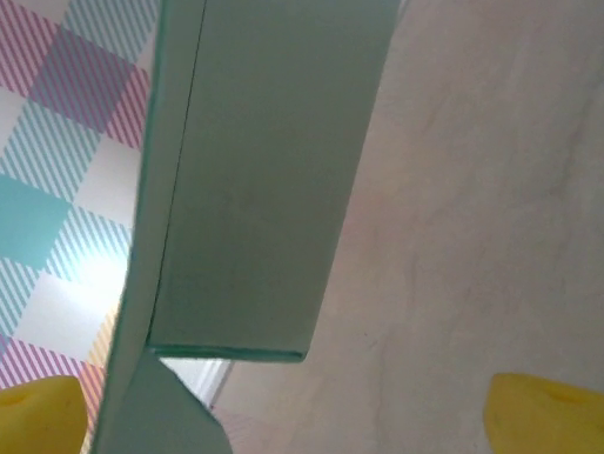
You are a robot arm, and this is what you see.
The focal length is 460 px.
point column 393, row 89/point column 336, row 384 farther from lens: Point column 393, row 89.
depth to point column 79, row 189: 52.4 cm.
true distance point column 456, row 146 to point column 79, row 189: 41.5 cm.
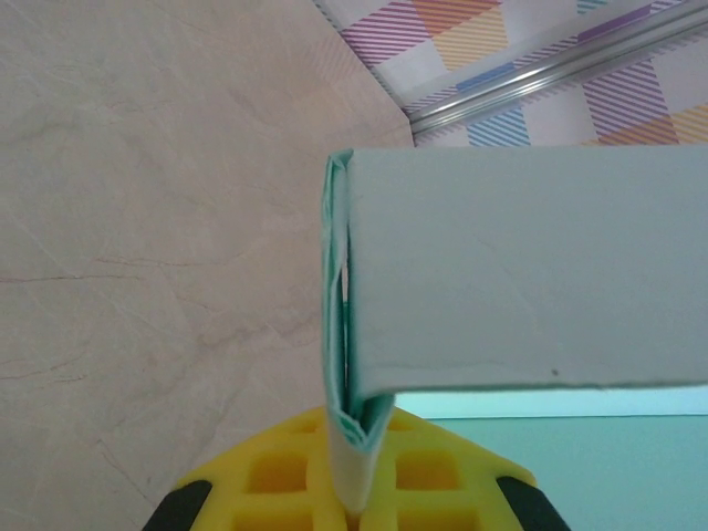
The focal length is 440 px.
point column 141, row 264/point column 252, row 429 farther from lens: Point column 252, row 429.
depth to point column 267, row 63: 32.6 cm.
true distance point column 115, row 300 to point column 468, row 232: 15.8 cm.
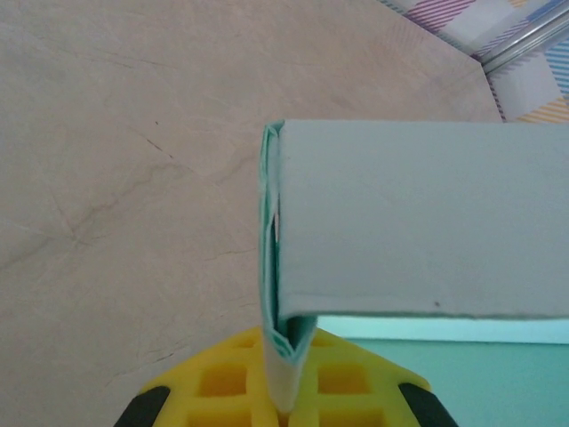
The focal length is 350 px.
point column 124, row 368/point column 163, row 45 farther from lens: Point column 163, row 45.
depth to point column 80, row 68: 19.0 cm.
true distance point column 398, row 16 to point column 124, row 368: 52.0 cm.
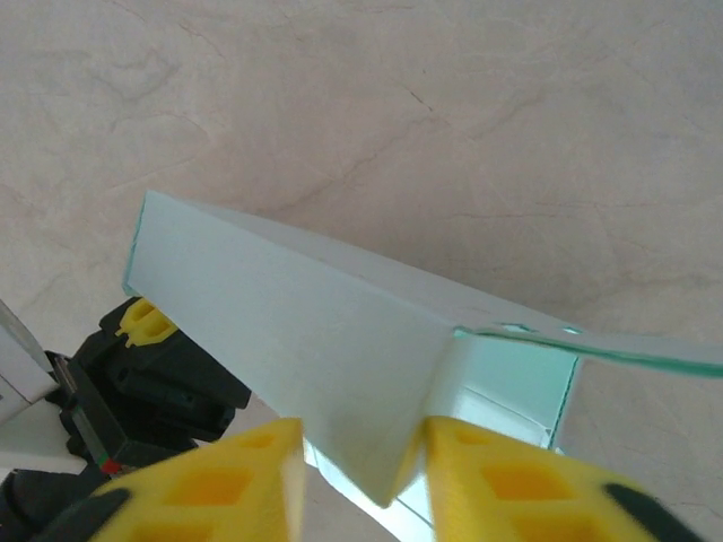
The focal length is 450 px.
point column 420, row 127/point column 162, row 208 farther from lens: Point column 420, row 127.
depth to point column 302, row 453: 8.7 cm.
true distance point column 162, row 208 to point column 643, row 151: 22.9 cm.
